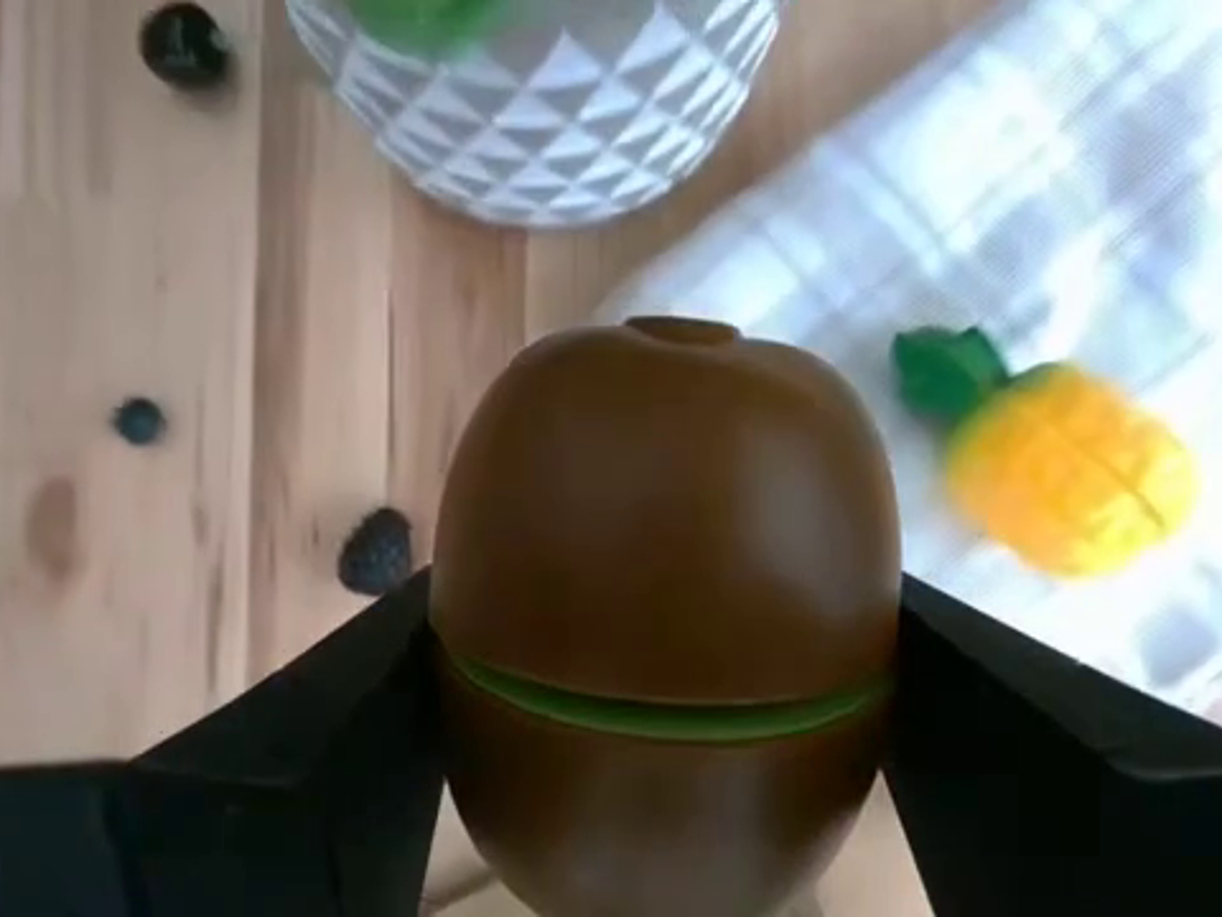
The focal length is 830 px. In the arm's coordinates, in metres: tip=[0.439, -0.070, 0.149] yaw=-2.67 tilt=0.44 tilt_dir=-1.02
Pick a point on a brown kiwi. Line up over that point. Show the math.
Brown kiwi: pixel (663, 599)
Spot straight below the gripper: (667, 599)
Offset right in the image ≈ -0.002 m
Offset up in the image ≈ 0.002 m
Image right, in the arm's axes = (cos(yaw), sin(yaw)) = (cos(-2.67), sin(-2.67)) = (-0.891, -0.454)
Image up, in the arm's axes = (-sin(yaw), cos(yaw)) = (0.454, -0.891)
Move = offset right × image right + offset up × image up = -0.002 × (-0.891, -0.454) + 0.002 × (0.454, -0.891) = (0.003, -0.001) m
New position = tip + move = (0.439, -0.070) + (0.003, -0.001) = (0.442, -0.071) m
Length of the move = √(0.003² + (-0.001)²) = 0.003 m
Lined up before the move (within 0.02 m)? 0.003 < 0.02, so yes
